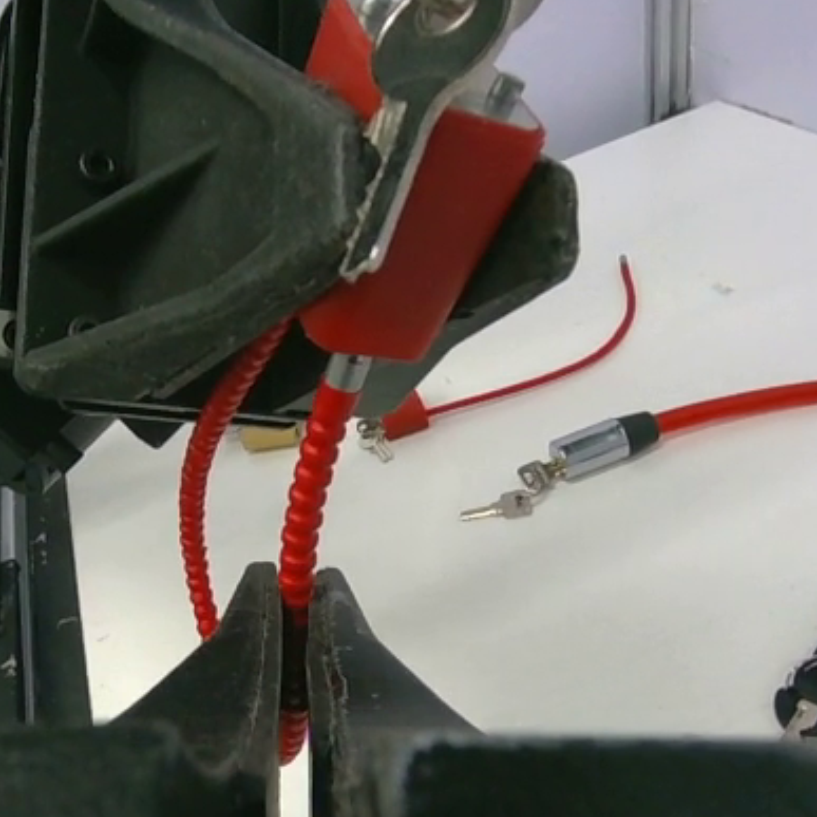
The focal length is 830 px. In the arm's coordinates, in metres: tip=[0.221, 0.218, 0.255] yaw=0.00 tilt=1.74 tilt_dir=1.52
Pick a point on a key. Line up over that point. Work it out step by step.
Key: at (429, 55)
Spot straight below the gripper: (299, 585)
Offset right in the image ≈ 0.036 m
Offset up in the image ≈ -0.020 m, after correcting for the viewing angle (in raw pixels, the point is above the landing spot)
Image right, in the arm's axes = (cos(yaw), sin(yaw)) = (cos(0.00), sin(0.00)) = (1.000, 0.000)
Image up, in the arm's axes = (-sin(yaw), cos(yaw)) = (0.000, 1.000)
Move = offset right × image right + offset up × image up = 0.036 × (1.000, 0.000) + (-0.020) × (0.000, 1.000) = (0.036, -0.020) m
New position = tip + move = (0.221, 0.218) + (0.036, -0.020) = (0.257, 0.198) m
Length of the move = √(0.036² + (-0.020)²) = 0.041 m
Lined up before moving (within 0.02 m)? 0.041 ≥ 0.02, so no
